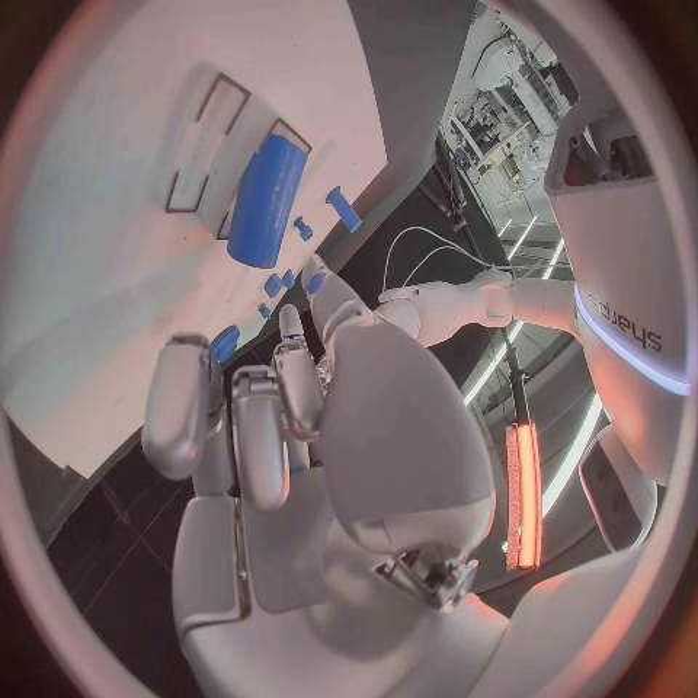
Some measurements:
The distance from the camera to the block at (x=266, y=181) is 8.2 cm.
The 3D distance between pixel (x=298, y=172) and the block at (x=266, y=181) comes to 2.0 cm.
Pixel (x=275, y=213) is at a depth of 9.3 cm.
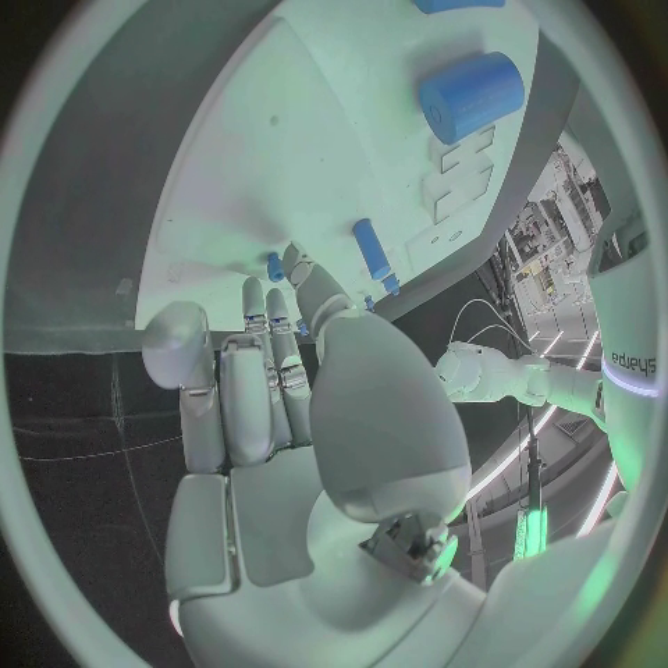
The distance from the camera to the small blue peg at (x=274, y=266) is 12.8 cm.
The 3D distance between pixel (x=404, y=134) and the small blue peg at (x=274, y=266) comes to 11.5 cm.
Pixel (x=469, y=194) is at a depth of 12.9 cm.
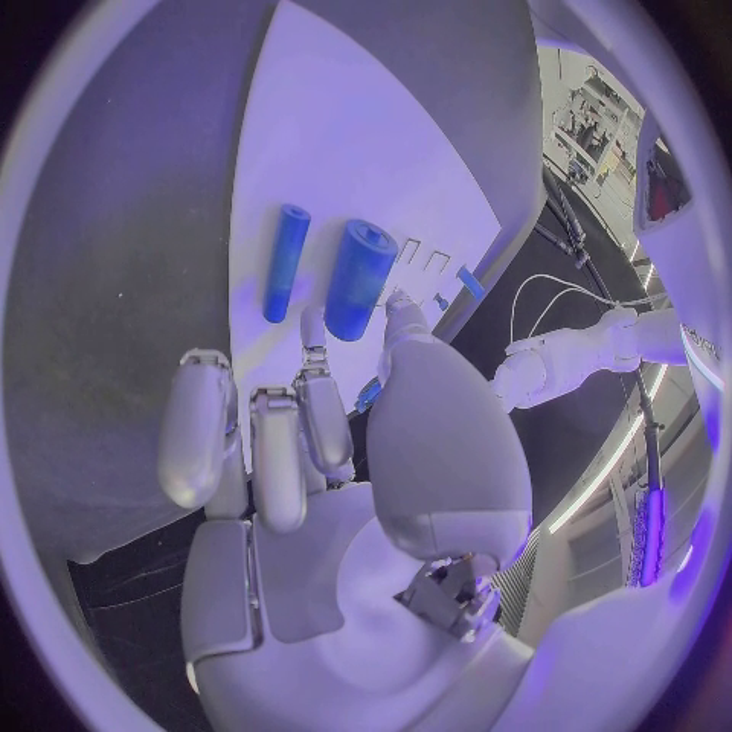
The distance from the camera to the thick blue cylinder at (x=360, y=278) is 10.8 cm.
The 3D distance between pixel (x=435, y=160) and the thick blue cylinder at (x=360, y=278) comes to 9.4 cm.
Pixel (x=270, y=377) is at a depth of 16.2 cm.
